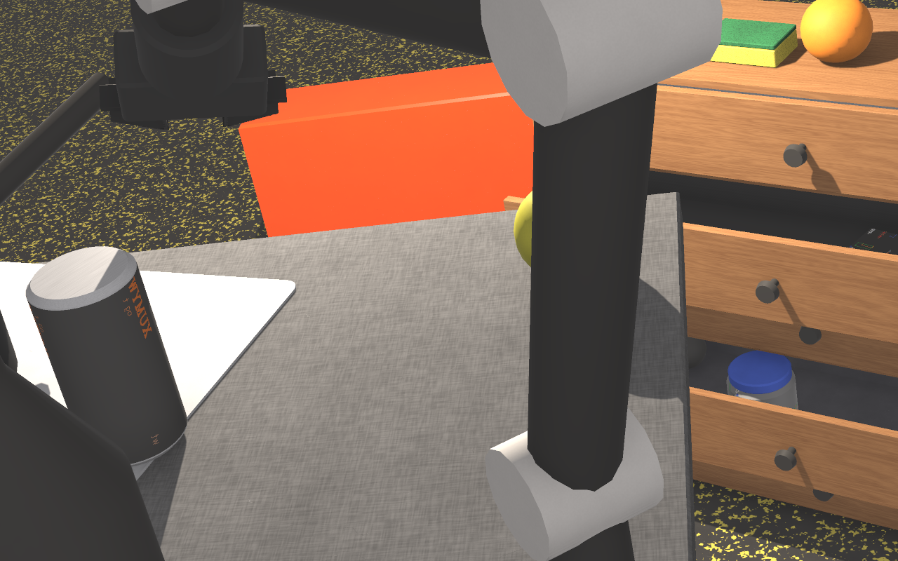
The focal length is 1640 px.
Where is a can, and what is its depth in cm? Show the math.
Location: (108, 349)
Opposite edges: (71, 251), (148, 460)
Size in the image = √((148 - 71)² + (460 - 251)²) = 223 px
Actual size ≈ 13.3 cm
Distance from the camera = focal length × actual size / size in the image = 1640 × 13.3 / 223 = 97.8 cm
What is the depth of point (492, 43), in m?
0.531
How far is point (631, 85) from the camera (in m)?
0.513
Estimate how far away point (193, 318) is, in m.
1.133
